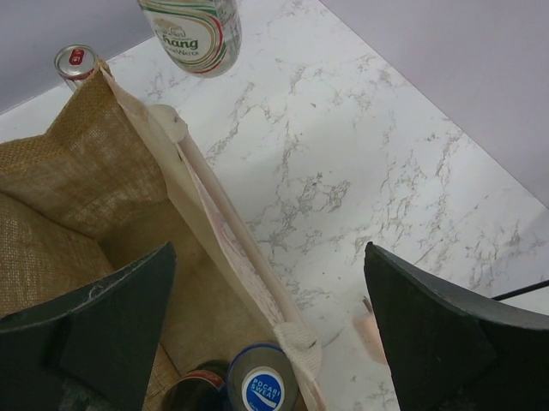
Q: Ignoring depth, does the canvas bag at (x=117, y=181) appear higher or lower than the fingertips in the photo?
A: higher
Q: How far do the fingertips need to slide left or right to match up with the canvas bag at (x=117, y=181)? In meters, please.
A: left: 0.174 meters
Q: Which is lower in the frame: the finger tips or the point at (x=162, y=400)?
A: the point at (x=162, y=400)
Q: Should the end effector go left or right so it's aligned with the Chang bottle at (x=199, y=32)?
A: left
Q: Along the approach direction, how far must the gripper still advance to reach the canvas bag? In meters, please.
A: 0.188 meters
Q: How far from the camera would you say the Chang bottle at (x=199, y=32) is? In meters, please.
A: 0.227 meters
